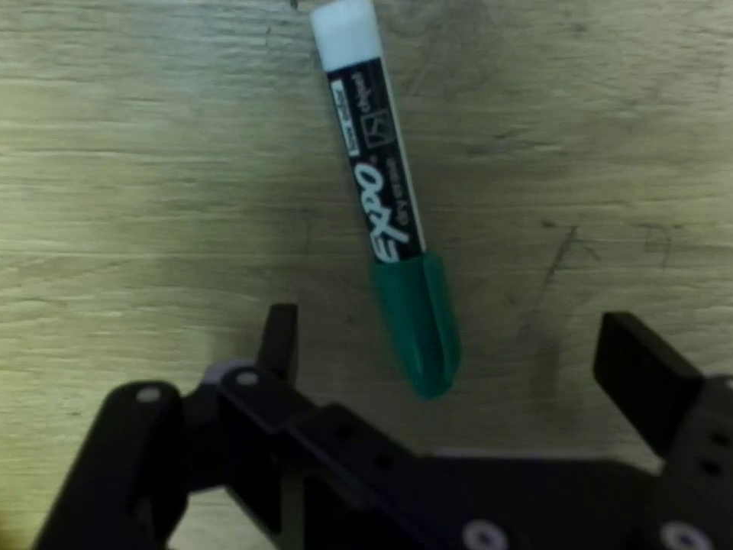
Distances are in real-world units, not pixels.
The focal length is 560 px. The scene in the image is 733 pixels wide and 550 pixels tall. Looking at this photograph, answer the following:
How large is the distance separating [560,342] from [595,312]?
0.053 ft

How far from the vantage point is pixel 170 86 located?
172 millimetres

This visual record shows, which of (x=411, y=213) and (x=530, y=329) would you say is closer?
(x=411, y=213)

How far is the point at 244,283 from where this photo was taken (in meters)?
0.191

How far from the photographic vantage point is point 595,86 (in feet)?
0.599

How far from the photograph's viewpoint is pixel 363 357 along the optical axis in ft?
0.666

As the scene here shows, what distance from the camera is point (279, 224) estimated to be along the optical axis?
187 millimetres

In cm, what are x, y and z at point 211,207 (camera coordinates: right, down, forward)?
(-5.1, -2.2, 18.3)

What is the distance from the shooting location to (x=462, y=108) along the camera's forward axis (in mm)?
181

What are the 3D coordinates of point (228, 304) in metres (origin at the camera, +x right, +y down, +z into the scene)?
(-0.048, 0.010, 0.193)

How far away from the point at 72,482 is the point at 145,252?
0.113 meters

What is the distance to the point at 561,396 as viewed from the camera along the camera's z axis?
0.214 metres

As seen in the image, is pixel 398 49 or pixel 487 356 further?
pixel 487 356

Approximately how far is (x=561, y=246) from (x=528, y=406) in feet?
0.204

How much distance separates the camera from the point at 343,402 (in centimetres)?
20.7

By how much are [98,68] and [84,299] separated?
7.7 centimetres

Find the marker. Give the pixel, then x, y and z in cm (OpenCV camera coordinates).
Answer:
(377,160), at (0.3, -3.6, 17.4)
